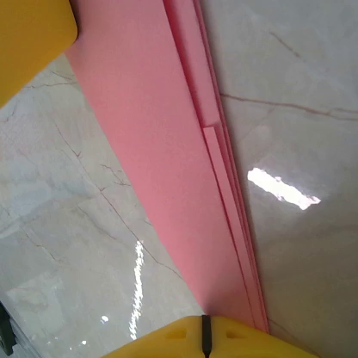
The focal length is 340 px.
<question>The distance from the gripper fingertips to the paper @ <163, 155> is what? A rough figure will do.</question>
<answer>The fingertips are 5 cm from the paper @ <163, 155>.</answer>
